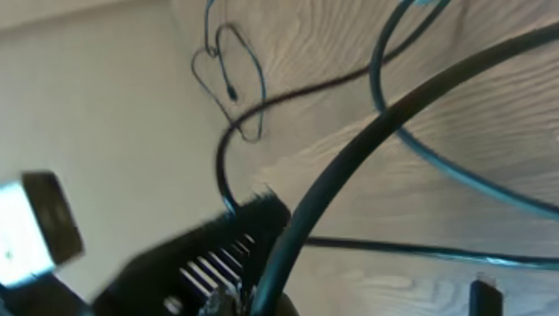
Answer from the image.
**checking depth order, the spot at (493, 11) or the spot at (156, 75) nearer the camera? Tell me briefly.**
Should be the spot at (493, 11).

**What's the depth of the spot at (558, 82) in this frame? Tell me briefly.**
The spot at (558, 82) sits about 268 millimetres away.

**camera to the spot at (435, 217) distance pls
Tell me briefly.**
I'd say 419 millimetres.

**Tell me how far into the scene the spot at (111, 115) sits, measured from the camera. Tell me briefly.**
Roughly 889 millimetres from the viewpoint.

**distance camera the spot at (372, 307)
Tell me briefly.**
606 millimetres, roughly.

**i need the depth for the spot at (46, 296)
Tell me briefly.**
It's about 221 millimetres away.

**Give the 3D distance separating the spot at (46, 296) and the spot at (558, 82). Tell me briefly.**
Best guess: 277 millimetres.

